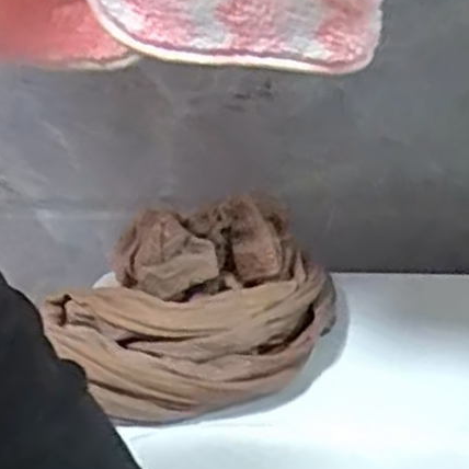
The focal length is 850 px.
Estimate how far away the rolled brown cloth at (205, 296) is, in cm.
57.7
